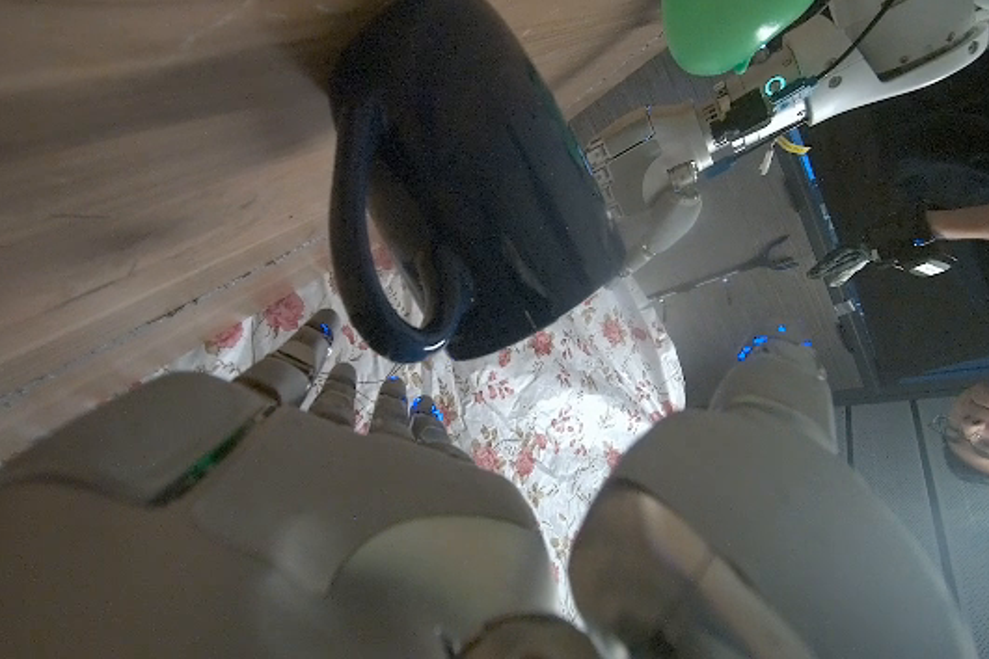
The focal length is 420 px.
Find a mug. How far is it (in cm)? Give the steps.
Pixel: (460, 164)
Edges: (331, 227), (563, 121)
Apparent span = √((563 − 331)² + (227 − 121)²) = 255 px
Physical span ≈ 7.7 cm
Distance = focal length × physical span / apparent span = 420 × 7.7 / 255 = 12.7 cm
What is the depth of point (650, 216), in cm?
42.7
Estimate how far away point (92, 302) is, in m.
0.200
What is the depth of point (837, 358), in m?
1.617
